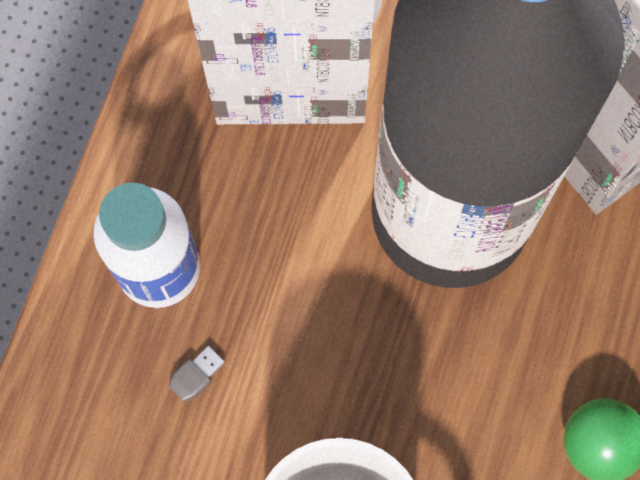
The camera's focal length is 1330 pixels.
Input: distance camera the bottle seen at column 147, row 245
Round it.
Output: about 25 inches
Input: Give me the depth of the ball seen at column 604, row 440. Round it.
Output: about 26 inches
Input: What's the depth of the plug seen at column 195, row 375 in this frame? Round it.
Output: about 27 inches
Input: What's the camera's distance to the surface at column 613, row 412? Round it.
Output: about 26 inches
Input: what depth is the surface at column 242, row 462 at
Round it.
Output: about 27 inches
